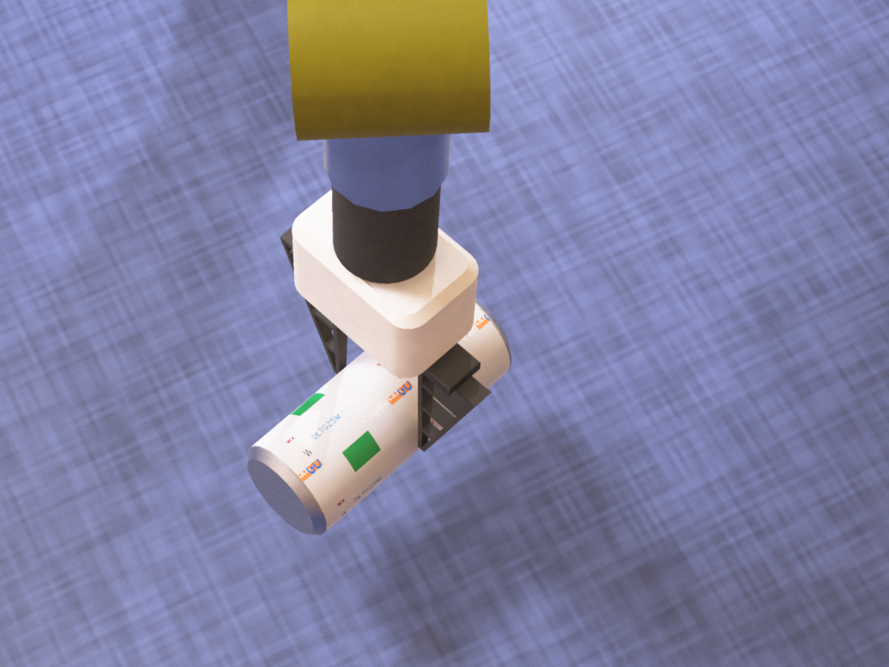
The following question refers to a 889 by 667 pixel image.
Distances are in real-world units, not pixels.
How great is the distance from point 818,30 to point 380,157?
1.705 feet

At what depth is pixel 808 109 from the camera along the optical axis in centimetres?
120.4

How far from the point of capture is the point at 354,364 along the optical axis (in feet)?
3.259

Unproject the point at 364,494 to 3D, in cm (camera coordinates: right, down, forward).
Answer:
(-3.8, 7.6, 98.1)

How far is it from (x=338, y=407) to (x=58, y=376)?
8.74 inches

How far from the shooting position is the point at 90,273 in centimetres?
115.5

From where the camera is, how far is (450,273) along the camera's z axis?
0.873 m

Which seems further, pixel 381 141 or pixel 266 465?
pixel 266 465

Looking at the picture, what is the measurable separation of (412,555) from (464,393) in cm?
19.6

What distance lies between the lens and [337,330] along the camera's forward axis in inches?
38.27

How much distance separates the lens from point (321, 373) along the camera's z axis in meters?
1.127

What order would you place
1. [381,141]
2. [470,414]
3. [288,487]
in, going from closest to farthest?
[381,141] < [288,487] < [470,414]

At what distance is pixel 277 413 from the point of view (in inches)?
43.97

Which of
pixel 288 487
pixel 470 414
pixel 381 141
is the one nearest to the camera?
pixel 381 141

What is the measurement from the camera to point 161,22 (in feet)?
4.042

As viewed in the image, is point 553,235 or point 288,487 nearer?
point 288,487

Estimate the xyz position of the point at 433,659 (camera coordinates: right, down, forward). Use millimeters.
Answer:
(-6, 165, 1055)

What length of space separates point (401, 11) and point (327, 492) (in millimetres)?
294

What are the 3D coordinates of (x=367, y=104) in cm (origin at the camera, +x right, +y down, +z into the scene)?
(-2.8, -8.2, 74.6)

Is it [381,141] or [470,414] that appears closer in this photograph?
[381,141]

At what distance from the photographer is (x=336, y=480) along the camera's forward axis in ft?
3.155

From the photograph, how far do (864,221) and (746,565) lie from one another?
8.66 inches

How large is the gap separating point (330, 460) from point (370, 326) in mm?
101
